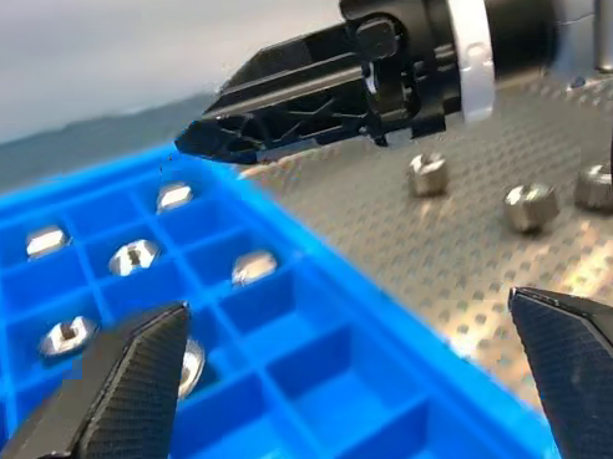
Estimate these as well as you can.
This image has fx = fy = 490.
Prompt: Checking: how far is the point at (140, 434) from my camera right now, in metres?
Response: ~0.075 meters.

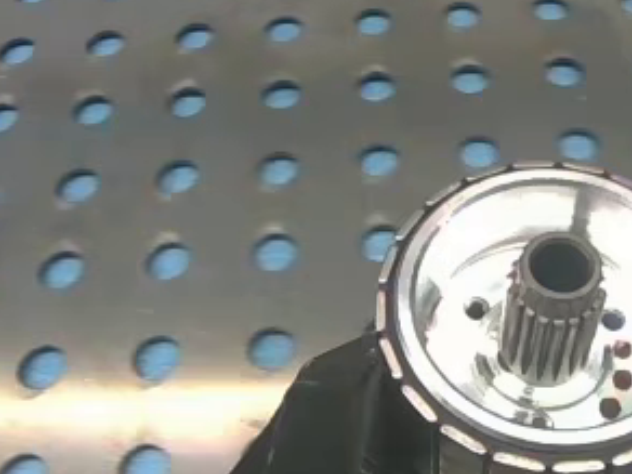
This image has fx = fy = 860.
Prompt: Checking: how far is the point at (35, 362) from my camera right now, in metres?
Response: ~0.124 meters.

